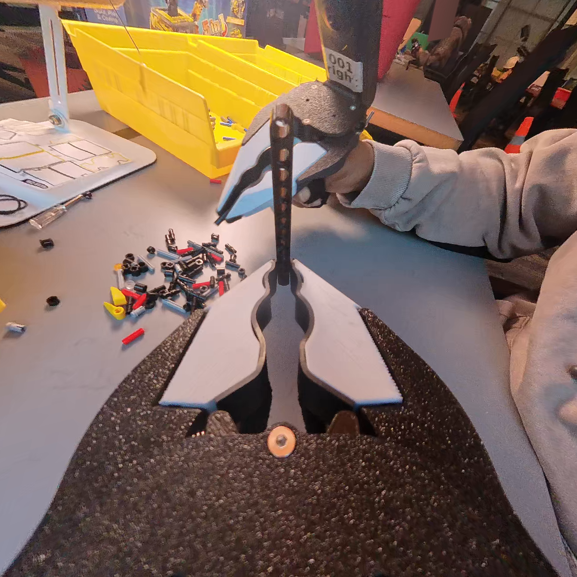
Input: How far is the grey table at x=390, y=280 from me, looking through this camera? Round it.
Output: Approx. 0.30 metres
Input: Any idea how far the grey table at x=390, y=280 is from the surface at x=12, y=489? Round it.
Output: Approx. 0.35 metres
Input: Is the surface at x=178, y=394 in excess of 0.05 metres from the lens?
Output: Yes
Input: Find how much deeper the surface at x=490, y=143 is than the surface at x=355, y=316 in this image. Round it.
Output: Approx. 3.67 metres
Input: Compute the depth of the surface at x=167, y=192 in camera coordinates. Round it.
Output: Approx. 0.31 metres
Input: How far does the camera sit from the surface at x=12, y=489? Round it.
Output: Approx. 0.13 metres
